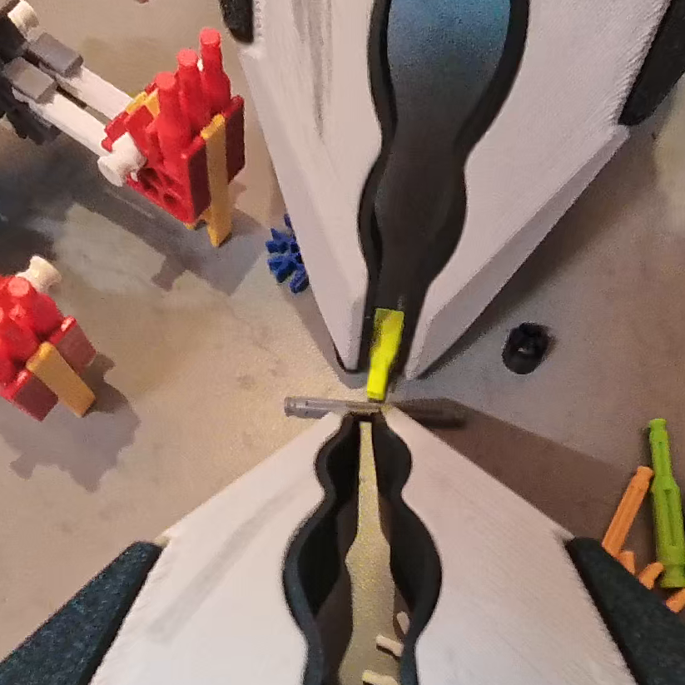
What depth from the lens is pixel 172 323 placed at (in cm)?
16.9

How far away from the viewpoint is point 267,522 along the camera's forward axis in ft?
0.315

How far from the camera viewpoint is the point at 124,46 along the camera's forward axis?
20.5cm

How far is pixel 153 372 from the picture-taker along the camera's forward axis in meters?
0.164

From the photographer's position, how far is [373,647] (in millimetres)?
133
